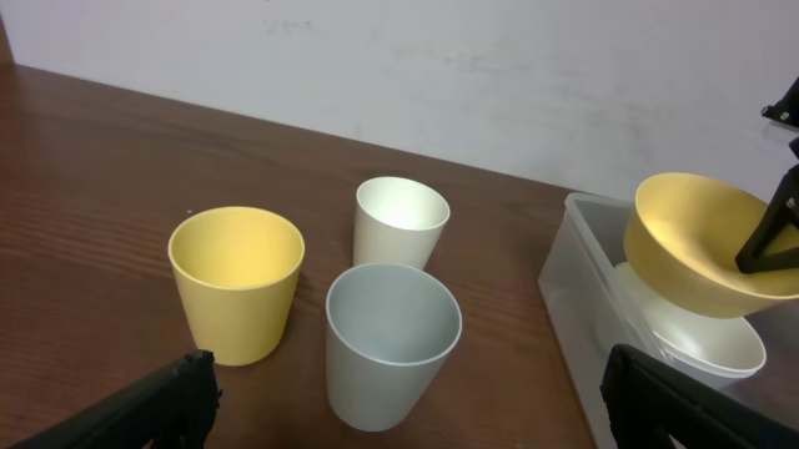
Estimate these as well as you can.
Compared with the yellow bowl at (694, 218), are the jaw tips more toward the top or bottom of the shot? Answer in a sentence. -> The jaw tips are nearer the bottom of the shot than the yellow bowl at (694, 218).
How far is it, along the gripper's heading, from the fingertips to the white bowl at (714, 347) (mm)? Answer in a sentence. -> The fingertips would come level with the white bowl at (714, 347) after a forward move of 174 millimeters.
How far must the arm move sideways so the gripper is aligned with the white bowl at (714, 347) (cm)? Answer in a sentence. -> The TCP must translate sideways to align with the white bowl at (714, 347), by 24.9 centimeters right.
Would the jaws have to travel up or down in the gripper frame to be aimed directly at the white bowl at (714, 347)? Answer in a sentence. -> For pointing at the white bowl at (714, 347), the required vertical shift in gripper coordinates is down.
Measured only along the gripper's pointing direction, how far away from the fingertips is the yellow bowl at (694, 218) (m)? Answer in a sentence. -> Ignoring sideways offset, the yellow bowl at (694, 218) is ahead of the fingertips along the gripper's axis by 0.222 meters.
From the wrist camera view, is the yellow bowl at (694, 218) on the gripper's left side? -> no
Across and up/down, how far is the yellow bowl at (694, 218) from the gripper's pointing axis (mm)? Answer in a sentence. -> To center the yellow bowl at (694, 218) on the tool axis, the gripper moves 235 millimeters right and 65 millimeters down.
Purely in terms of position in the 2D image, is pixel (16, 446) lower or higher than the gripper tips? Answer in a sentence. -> Pixel (16, 446) is lower in the 2D image.
